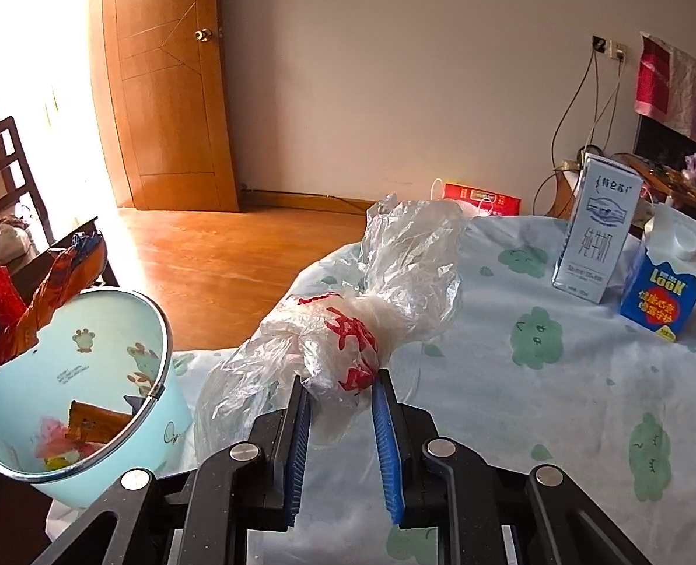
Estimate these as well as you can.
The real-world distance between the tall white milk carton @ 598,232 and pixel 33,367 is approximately 58.6 cm.
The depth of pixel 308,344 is 11.4 cm.
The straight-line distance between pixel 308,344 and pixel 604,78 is 175.2 cm.
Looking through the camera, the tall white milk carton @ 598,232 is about 26.5 cm away.
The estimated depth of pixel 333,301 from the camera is 13.0 cm.
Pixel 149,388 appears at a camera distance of 38.4 cm.
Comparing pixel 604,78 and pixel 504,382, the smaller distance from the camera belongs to pixel 504,382.
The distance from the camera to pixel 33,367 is 27.4 cm.
